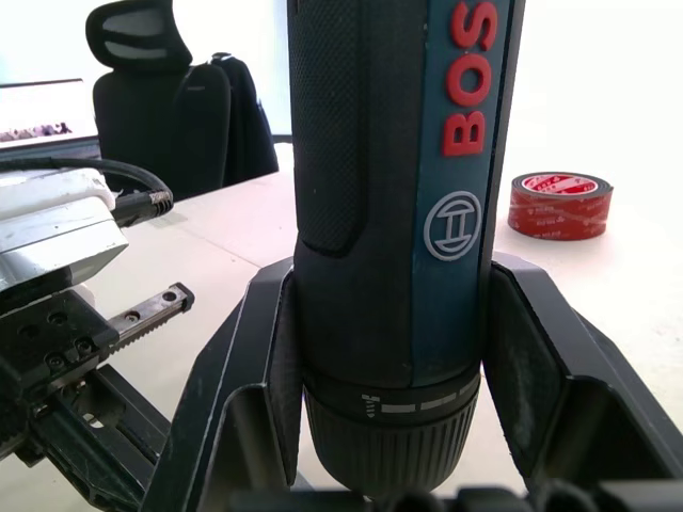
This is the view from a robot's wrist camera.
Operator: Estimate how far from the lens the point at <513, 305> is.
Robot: 7.1 centimeters
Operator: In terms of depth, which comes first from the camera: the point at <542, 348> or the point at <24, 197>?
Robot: the point at <542, 348>
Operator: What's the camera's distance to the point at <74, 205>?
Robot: 11.4 centimeters
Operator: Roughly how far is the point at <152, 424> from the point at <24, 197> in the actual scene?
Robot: 9.0 centimeters
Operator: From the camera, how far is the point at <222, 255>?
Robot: 51.7 centimeters
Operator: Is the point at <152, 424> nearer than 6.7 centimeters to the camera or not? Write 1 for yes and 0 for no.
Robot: 0
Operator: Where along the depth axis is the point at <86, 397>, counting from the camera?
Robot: 16.0 centimeters
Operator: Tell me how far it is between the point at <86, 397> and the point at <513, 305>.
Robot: 16.1 centimeters
